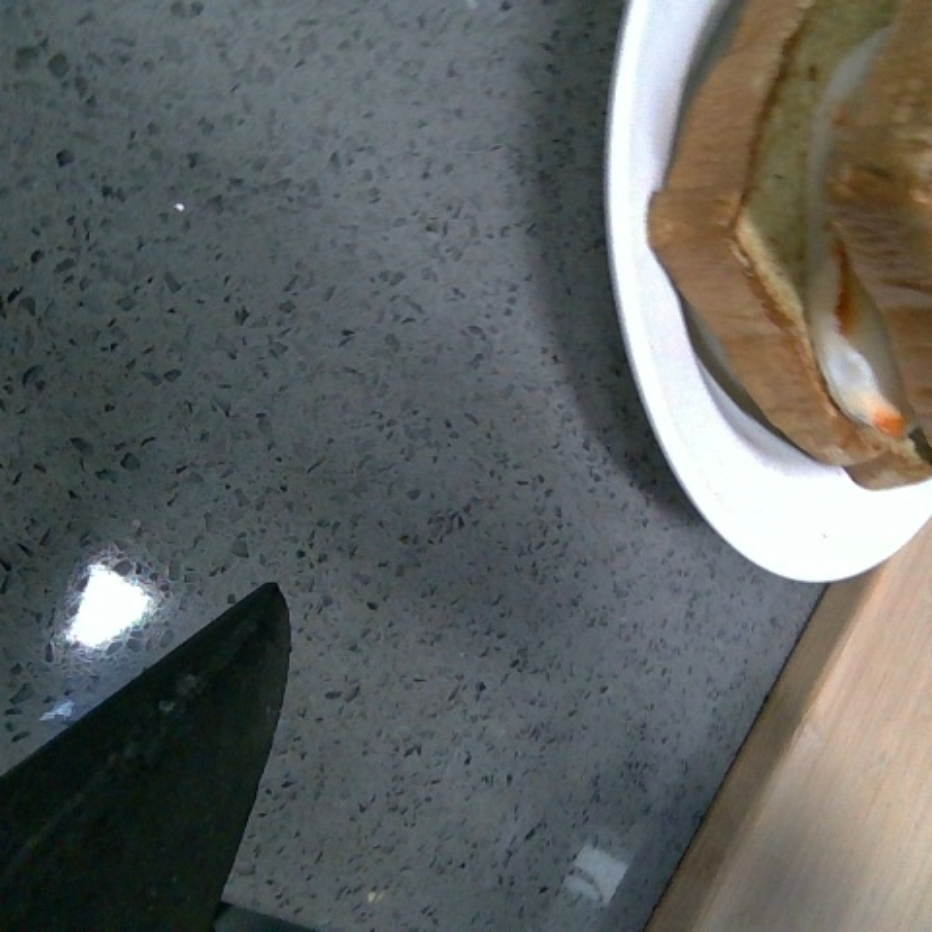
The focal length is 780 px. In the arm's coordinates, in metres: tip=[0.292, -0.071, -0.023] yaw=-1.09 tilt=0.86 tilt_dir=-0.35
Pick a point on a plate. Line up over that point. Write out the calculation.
Plate: pixel (795, 515)
Spot straight below the gripper: (355, 569)
Gap right in the picture ≈ 0.112 m
Gap up in the picture ≈ 0.011 m
Picture right, in the arm's axes = (cos(yaw), sin(yaw)) = (cos(-1.09), sin(-1.09)) = (0.462, -0.887)
Picture up, in the arm's axes = (-sin(yaw), cos(yaw)) = (0.887, 0.462)
Move = gap right * picture right + gap up * picture up = 0.112 * (0.462, -0.887) + 0.011 * (0.887, 0.462) = (0.062, -0.094) m
Goal = tip + move = (0.292, -0.071) + (0.062, -0.094) = (0.354, -0.165) m
Length of the move = sqrt(0.062^2 + (-0.094)^2) = 0.113 m
Already lined up (within 0.02 m)? 0.113 >= 0.02, so no
